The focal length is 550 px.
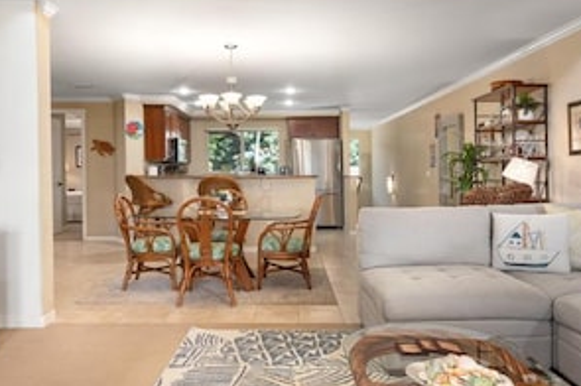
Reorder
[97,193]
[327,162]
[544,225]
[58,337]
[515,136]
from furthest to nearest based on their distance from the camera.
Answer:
[327,162] > [97,193] > [515,136] > [58,337] > [544,225]

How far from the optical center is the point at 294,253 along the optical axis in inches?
206

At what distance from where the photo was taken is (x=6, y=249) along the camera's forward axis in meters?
4.08

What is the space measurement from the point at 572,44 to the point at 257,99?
133 inches

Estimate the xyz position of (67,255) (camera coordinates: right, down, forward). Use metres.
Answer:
(-2.77, 0.75, 7.50)

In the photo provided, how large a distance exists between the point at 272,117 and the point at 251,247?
4.21 metres

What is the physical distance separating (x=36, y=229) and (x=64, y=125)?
572 centimetres

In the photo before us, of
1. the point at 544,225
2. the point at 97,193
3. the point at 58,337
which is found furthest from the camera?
the point at 97,193

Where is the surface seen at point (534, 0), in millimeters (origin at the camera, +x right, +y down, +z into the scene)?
(1774, -1394, 3697)

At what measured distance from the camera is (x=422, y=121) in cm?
930

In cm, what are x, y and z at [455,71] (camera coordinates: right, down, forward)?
(210, -153, 661)

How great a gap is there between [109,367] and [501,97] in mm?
4142

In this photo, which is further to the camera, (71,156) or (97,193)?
(71,156)

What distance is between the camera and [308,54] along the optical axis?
5.71 meters

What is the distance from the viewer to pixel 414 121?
32.5 ft

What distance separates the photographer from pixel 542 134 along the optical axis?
4.96m

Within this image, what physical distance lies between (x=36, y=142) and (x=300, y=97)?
18.4ft

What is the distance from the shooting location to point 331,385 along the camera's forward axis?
282 cm

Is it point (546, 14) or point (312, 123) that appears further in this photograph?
point (312, 123)

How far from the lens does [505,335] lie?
9.02 ft

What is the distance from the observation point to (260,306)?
4607 mm

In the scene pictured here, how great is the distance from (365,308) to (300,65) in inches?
144

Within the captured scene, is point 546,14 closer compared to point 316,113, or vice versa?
point 546,14
